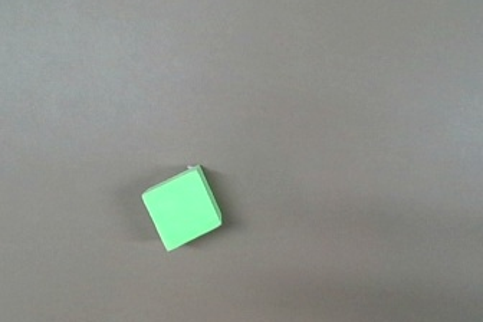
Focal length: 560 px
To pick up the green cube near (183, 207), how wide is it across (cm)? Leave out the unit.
6.3

